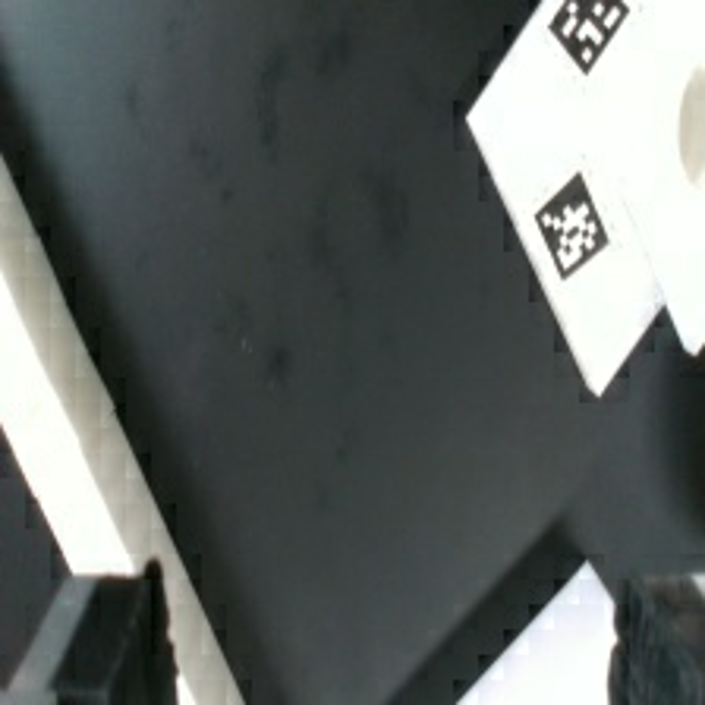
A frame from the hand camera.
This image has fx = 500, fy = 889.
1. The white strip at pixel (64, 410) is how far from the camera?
About 7.3 inches.
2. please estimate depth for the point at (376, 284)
The depth is 8.4 inches.
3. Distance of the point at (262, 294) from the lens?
Looks like 8.3 inches.
